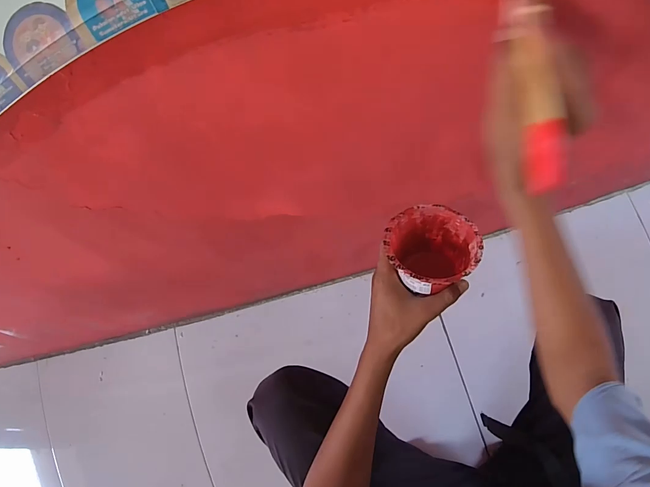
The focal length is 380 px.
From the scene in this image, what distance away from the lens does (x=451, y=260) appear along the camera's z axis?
0.40 meters

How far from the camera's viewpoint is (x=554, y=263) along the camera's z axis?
28.0cm

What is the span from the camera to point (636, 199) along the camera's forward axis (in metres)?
0.74

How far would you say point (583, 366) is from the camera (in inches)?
11.07

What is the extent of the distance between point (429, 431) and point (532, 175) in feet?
2.17

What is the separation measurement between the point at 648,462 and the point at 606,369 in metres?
0.13

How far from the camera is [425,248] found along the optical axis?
16.01 inches

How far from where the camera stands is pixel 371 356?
0.37m

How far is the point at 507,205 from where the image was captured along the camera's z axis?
294 millimetres

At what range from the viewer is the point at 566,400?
0.974 feet

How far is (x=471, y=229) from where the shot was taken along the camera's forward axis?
358mm

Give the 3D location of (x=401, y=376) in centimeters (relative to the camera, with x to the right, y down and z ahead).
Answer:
(14.9, 27.6, 73.0)

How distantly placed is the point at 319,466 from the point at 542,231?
13.10 inches

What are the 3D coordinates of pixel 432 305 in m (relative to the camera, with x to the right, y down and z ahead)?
(0.104, 0.062, 0.354)

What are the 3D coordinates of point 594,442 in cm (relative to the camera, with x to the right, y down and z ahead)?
(20.7, 16.8, 21.5)
